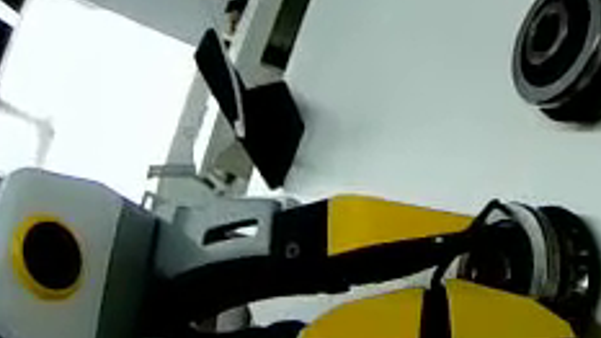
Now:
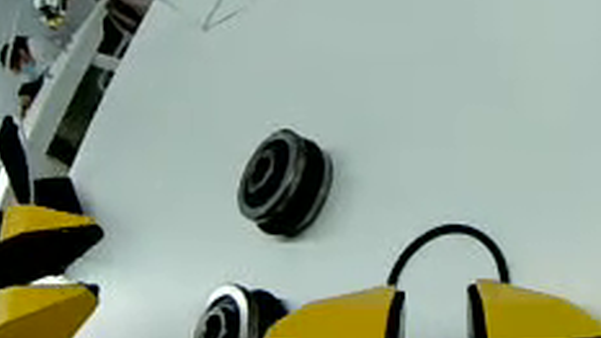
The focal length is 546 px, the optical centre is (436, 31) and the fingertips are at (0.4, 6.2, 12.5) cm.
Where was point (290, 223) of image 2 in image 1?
[595, 103]
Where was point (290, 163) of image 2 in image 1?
[593, 19]
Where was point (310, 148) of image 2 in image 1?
out of view
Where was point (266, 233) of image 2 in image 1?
[558, 121]
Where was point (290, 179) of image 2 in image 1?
[596, 41]
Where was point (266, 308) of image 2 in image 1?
[565, 229]
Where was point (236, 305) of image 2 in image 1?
[521, 228]
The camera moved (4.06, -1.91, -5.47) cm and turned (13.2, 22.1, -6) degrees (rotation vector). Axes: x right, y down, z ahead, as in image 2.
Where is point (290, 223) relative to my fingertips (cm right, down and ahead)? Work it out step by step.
Same point in image 1: (595, 103)
Lens distortion: too large to triangulate
Estimated depth ≈ 20.0 cm
Right of the camera ≈ -5.7 cm
Down from the camera ≈ 7.5 cm
Offset = (right, down, depth) - fingertips = (-5.7, 7.5, 20.0) - (0.4, 6.2, 12.5) = (-6.1, 1.3, 7.5) cm
Between the fingers? no
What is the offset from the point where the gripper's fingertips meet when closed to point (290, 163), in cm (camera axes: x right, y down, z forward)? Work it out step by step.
Same point in image 1: (593, 19)
Lens distortion: too large to triangulate
Estimated depth ≈ 20.3 cm
Right of the camera ≈ -5.7 cm
Down from the camera ≈ 5.2 cm
Offset = (right, down, depth) - fingertips = (-5.7, 5.2, 20.3) - (0.4, 6.2, 12.5) = (-6.1, -1.0, 7.8) cm
Between the fingers? no
